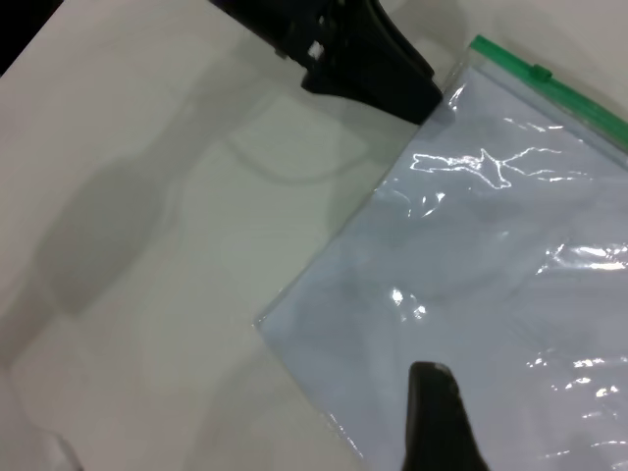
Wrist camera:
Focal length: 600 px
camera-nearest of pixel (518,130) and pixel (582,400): Pixel (582,400)
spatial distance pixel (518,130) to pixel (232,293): 22.2cm
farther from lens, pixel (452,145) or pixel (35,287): Pixel (35,287)
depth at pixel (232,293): 43.3cm
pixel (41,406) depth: 47.8cm
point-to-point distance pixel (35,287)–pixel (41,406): 11.2cm
